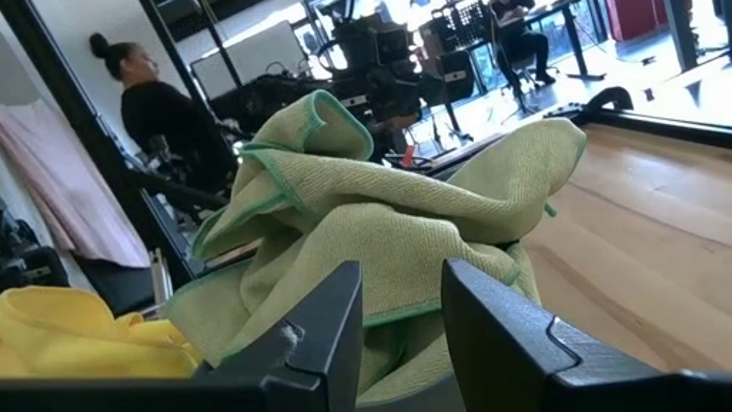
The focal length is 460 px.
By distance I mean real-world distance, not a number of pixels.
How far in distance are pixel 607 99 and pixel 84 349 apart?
76.7 cm

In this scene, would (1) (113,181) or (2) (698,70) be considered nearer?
(1) (113,181)

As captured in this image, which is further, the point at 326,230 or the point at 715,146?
the point at 715,146

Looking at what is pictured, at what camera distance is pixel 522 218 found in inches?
11.77

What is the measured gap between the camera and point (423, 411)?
0.21 meters

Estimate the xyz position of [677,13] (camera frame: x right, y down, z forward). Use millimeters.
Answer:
(2277, -1409, 3358)

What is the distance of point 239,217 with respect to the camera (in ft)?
1.01

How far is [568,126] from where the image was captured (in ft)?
1.17

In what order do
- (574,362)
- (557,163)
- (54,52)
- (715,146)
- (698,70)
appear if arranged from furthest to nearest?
(698,70)
(54,52)
(715,146)
(557,163)
(574,362)

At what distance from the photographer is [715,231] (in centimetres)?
38.1

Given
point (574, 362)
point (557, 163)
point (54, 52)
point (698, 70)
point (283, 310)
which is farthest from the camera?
point (698, 70)

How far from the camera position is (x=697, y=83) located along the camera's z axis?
10.351 ft

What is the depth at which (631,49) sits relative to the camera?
4430 millimetres

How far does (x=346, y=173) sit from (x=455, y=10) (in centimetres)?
458.8

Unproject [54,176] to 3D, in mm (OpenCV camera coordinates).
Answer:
(-2369, -228, 3541)

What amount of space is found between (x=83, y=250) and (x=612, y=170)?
12.733ft

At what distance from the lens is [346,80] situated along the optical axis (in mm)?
570

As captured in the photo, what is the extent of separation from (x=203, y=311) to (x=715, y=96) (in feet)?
11.34

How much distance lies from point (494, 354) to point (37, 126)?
4.35 m

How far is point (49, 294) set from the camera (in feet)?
1.17

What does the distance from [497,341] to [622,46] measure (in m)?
5.26

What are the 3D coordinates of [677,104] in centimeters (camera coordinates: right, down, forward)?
(201.7, -65.7, 297.8)

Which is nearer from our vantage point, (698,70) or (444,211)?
(444,211)
